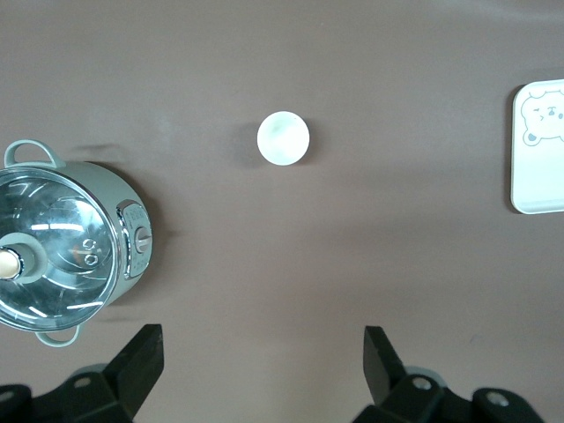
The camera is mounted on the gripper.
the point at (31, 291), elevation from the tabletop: 4.0 in
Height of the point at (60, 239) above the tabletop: 2.3 in
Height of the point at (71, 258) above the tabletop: 2.3 in
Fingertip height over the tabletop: 17.5 in
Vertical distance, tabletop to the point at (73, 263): 2.3 in
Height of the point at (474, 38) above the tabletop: 0.0 in
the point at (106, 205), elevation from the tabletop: 4.8 in
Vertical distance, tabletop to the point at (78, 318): 4.9 in
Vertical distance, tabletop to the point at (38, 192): 3.1 in
